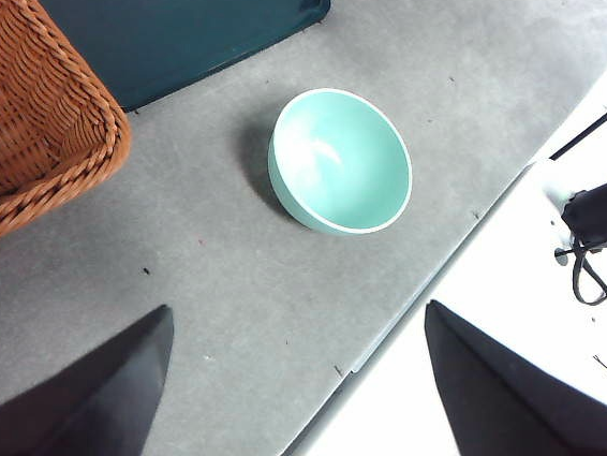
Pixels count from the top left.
the bowl located at x=339, y=158 lateral displacement from the fingertips: right by 3.3 cm
the wicker basket located at x=41, y=129 from fingertips, gripper axes: left by 17.3 cm, then up by 0.1 cm, then forward by 21.5 cm
TCP advance needed to reach the bowl located at x=339, y=158: 31.4 cm
